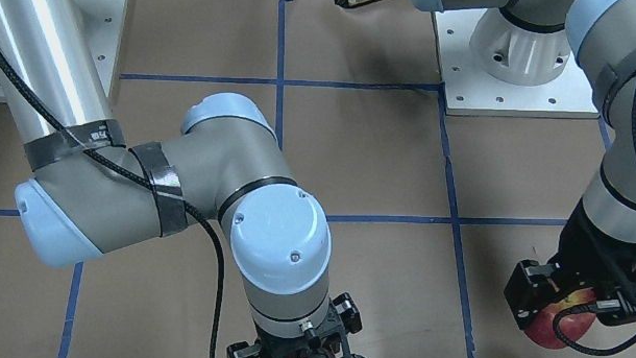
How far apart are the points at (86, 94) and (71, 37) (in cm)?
4.6
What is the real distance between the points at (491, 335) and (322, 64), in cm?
50.1
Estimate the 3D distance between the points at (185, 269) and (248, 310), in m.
0.102
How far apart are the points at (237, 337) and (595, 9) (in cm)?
52.7
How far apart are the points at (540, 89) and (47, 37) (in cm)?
75.5
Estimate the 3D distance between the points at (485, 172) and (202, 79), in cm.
44.1
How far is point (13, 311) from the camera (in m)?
0.886
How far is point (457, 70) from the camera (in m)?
1.099
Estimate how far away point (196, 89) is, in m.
1.081
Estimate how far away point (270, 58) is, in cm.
110.7
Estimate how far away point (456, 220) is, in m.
0.983
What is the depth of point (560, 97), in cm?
108.7
